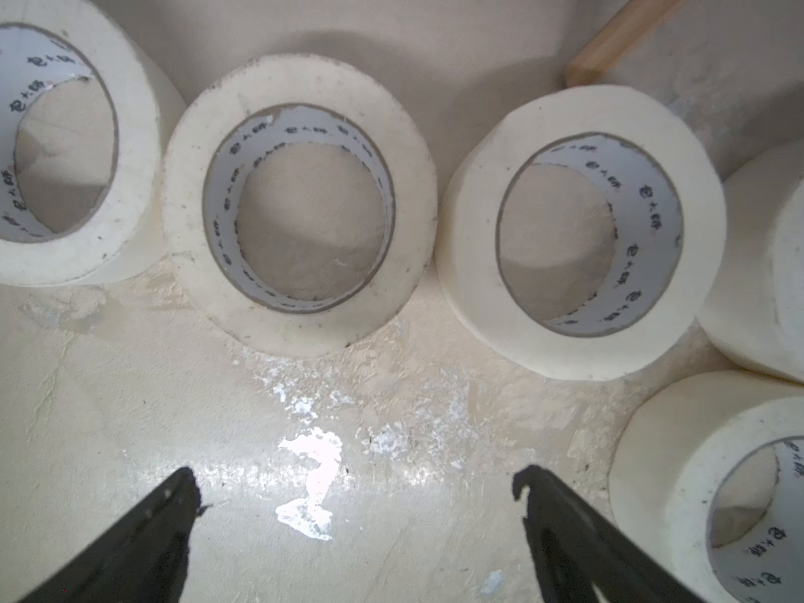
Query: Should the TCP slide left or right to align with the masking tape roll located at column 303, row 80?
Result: In this image, the masking tape roll located at column 303, row 80 sits on the gripper's left.
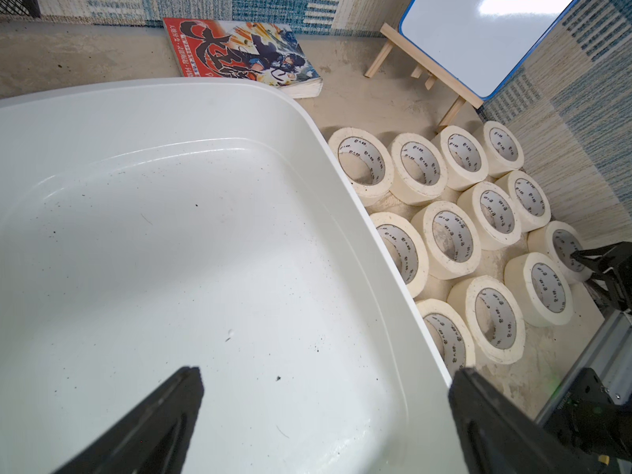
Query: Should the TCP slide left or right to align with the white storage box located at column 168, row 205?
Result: In this image, the white storage box located at column 168, row 205 sits on the gripper's left.
